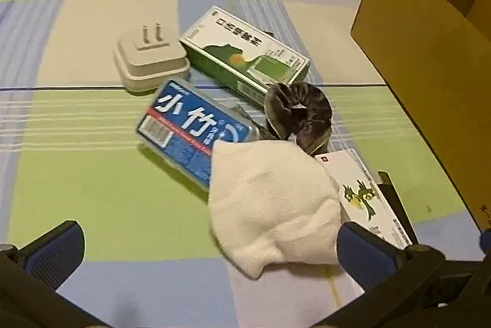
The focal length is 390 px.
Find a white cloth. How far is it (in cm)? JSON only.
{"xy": [274, 203], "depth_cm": 22.6}
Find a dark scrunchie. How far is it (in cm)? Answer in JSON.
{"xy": [297, 109], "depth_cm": 30.4}
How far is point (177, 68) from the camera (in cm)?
35.0
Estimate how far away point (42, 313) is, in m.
0.065
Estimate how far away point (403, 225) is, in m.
0.267
